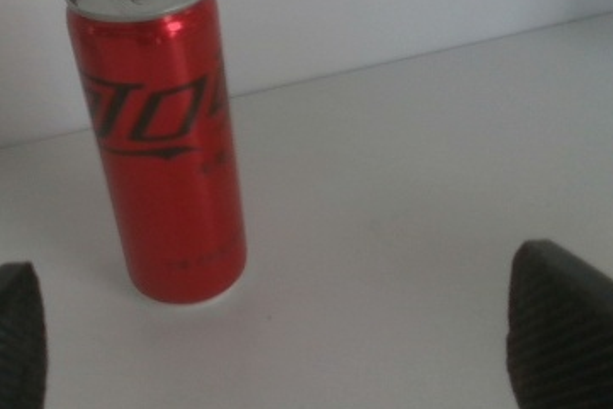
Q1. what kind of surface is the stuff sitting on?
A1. plain whitish flat surface

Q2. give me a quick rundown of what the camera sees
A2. A single drinks container stands upright toward the left on a plain, pale surface, with a light wall behind it. Dark ridged gripper fingers poke in at the lower left and right edges. The rest of the surface looks mostly empty.

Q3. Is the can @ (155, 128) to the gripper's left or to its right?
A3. left

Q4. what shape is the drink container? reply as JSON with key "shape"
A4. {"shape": "cylinder"}

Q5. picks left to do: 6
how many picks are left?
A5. 6 picks

